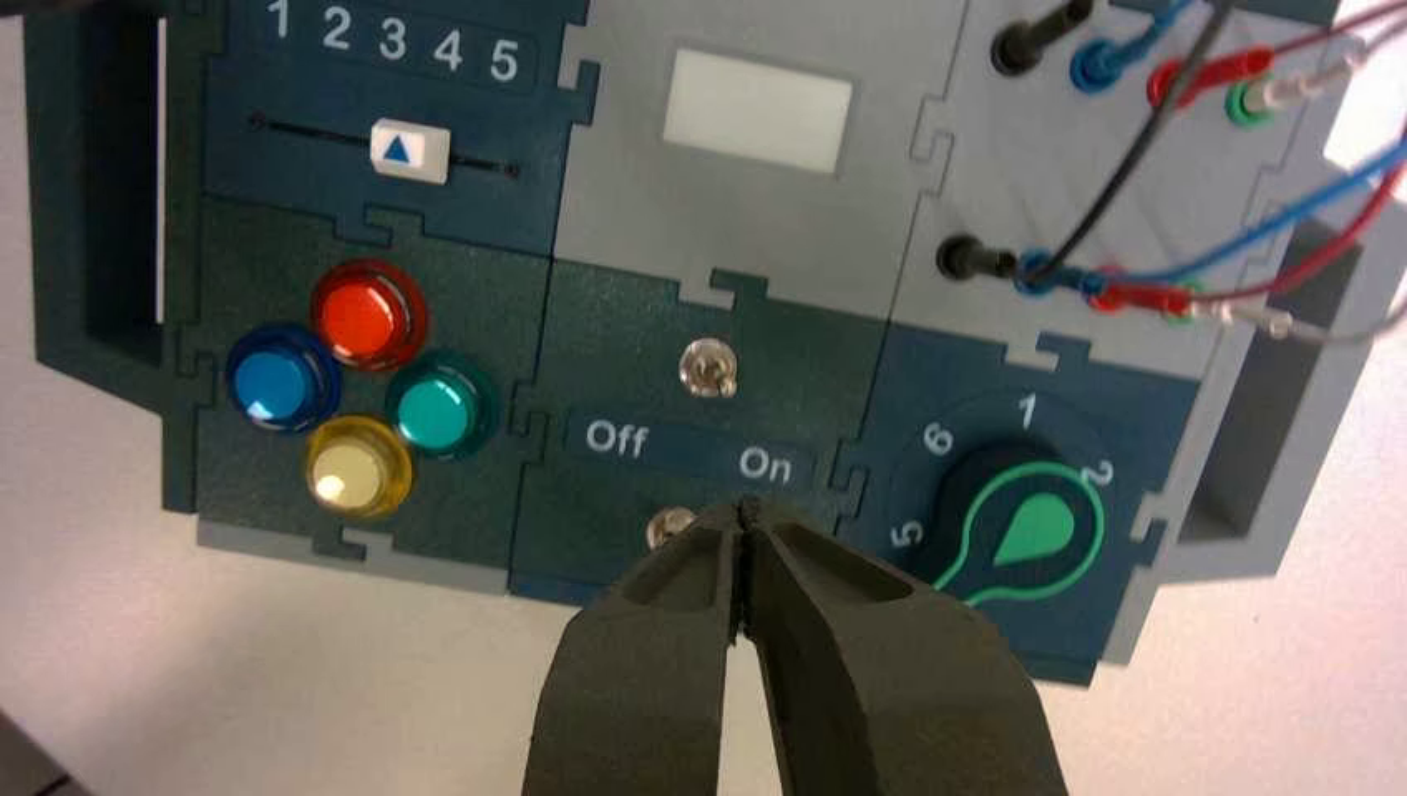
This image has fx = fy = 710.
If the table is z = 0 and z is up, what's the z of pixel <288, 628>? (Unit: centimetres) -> 0.0 cm.
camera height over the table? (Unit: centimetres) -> 28.8 cm.
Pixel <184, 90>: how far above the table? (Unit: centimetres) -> 8.1 cm.
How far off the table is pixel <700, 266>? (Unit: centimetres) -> 8.0 cm.
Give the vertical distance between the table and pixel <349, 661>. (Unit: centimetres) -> 0.0 cm.
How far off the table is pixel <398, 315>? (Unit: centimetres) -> 8.8 cm.
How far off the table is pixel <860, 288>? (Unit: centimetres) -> 8.0 cm.
